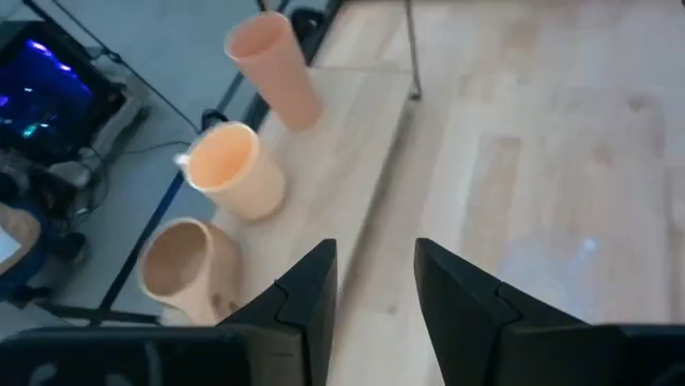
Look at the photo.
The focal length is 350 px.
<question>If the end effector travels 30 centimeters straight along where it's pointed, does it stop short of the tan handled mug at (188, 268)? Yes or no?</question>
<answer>No</answer>
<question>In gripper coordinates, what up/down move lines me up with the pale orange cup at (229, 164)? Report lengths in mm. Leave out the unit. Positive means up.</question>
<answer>-44</answer>
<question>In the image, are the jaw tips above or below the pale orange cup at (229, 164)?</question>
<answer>Below</answer>
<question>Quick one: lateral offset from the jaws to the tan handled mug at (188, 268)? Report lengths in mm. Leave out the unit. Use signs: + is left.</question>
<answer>190</answer>
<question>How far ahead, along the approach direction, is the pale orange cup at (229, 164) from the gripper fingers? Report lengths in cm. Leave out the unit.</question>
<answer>28.3</answer>
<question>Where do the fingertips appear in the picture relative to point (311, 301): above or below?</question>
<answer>Above</answer>
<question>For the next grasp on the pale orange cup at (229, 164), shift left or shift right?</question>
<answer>left</answer>
